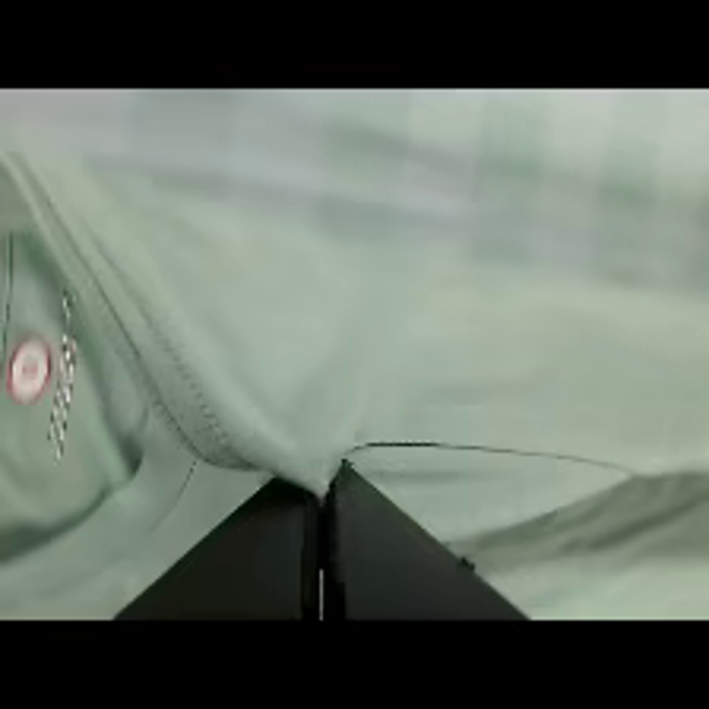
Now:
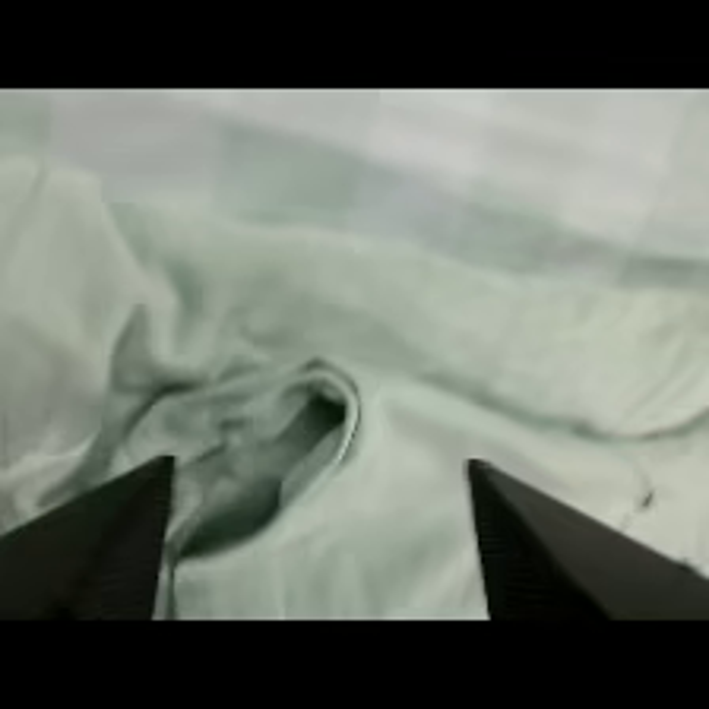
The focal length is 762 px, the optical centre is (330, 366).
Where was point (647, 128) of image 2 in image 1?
[445, 215]
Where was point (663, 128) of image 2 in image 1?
[458, 215]
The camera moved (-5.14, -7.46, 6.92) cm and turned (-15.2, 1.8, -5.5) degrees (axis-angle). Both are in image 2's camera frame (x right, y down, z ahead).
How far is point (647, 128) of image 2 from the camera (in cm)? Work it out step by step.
Same point in image 1: (445, 215)
Lens distortion: small
Without the rotation = (445, 215) rotated by (15.2, -1.8, 5.5) degrees = (455, 1)
Shift in x = 455 - 647 = -192 px
Pixels from centre = 455 - 330 = 125 px
Depth = (focal length * move right - pixels from centre * move ahead) / shift = (762 * (-5.14) - 125 * 6.92) / (-192) = (-3916.68 - 865) / (-192) = -4781.68 / (-192) = 24.9 cm
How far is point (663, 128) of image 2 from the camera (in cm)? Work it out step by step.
Same point in image 1: (458, 215)
Lens distortion: small
Without the rotation = (458, 215) rotated by (15.2, -1.8, 5.5) degrees = (469, 3)
Shift in x = 469 - 663 = -194 px
Pixels from centre = 469 - 330 = 139 px
Depth = (focal length * move right - pixels from centre * move ahead) / shift = (762 * (-5.14) - 139 * 6.92) / (-194) = (-3916.68 - 961.88) / (-194) = -4878.56 / (-194) = 25.1 cm
